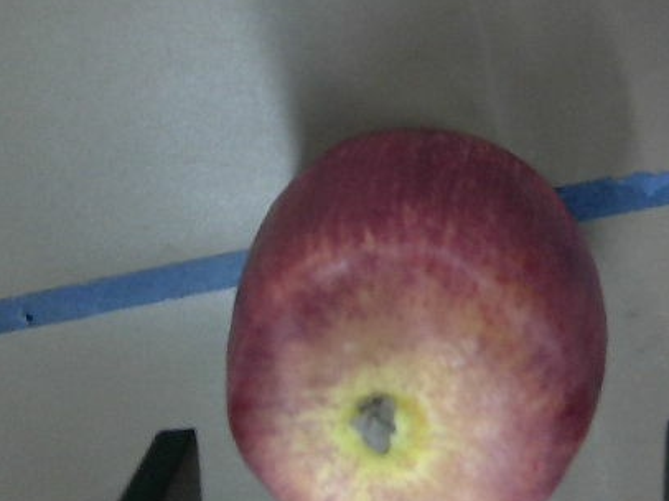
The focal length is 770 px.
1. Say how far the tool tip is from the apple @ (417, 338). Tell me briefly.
About 4.8 cm.
